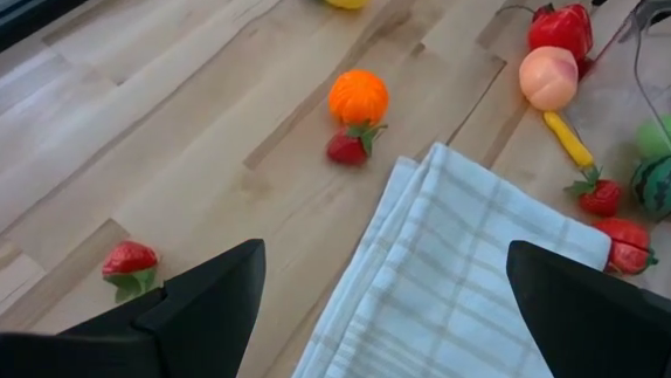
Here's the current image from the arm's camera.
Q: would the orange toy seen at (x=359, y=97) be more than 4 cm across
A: yes
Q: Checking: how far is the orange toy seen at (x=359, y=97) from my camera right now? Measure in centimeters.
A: around 32.0 cm
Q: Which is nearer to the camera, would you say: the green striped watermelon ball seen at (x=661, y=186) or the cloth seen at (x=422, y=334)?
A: the cloth
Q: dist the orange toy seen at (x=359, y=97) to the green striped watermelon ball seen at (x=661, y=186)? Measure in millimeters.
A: around 273 mm
